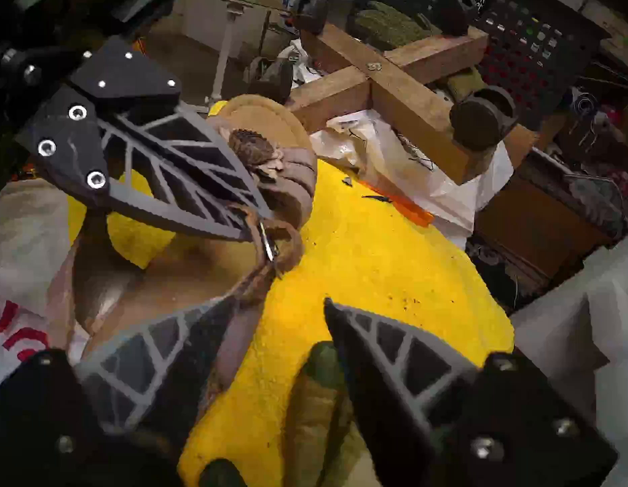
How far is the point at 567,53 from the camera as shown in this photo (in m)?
0.502

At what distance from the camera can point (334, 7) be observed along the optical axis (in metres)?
2.106

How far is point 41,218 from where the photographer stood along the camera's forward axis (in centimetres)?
18.6

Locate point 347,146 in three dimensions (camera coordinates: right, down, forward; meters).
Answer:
(0.040, -0.111, 0.371)

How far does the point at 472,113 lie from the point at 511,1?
0.473 metres

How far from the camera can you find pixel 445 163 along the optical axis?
0.308 m

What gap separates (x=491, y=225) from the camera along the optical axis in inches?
68.42

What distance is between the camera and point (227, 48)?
1.881 m

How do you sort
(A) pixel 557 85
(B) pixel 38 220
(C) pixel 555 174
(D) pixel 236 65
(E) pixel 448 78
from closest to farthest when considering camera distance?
(B) pixel 38 220 < (E) pixel 448 78 < (A) pixel 557 85 < (C) pixel 555 174 < (D) pixel 236 65

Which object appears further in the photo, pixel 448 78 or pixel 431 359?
pixel 448 78

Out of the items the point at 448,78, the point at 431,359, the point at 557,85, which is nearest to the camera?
the point at 431,359

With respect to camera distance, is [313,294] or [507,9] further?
[507,9]

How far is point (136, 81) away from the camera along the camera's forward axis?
109mm

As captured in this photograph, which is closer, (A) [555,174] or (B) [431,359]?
(B) [431,359]

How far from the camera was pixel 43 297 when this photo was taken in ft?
0.530

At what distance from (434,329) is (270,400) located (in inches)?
4.91

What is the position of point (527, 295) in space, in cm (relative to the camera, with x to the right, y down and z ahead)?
(113.9, 28.2, 171.8)

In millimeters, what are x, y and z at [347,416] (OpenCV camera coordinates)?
(18, 90, 170)

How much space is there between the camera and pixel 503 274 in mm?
1754

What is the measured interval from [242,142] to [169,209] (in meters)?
0.106

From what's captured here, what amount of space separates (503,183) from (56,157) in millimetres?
643

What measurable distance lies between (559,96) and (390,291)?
1.925 feet

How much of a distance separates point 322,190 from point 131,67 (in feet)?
0.718
